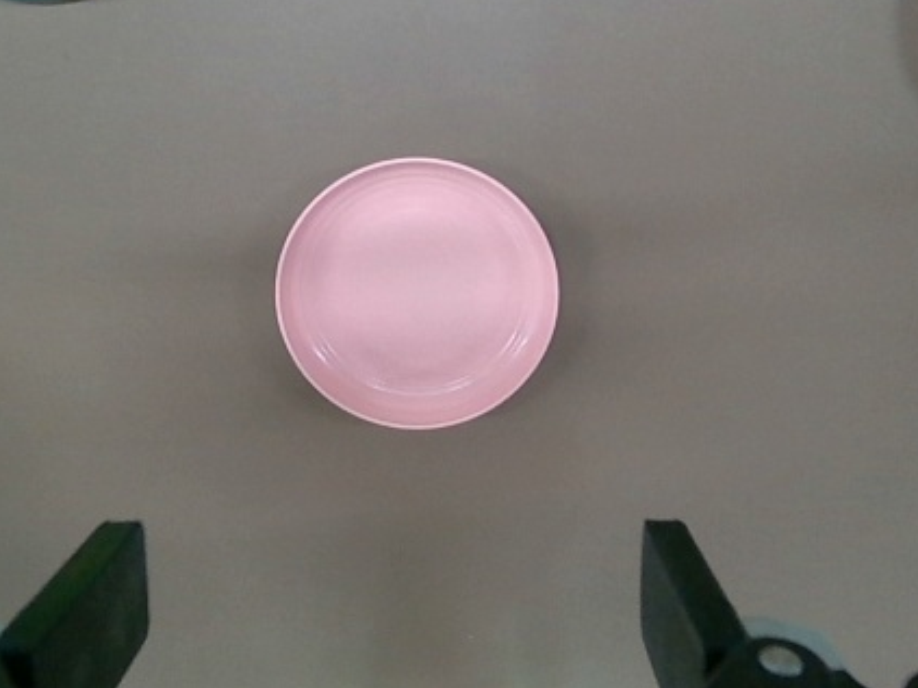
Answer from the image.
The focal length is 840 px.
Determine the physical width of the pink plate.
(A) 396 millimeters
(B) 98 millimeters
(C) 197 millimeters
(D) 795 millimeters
(C) 197 millimeters
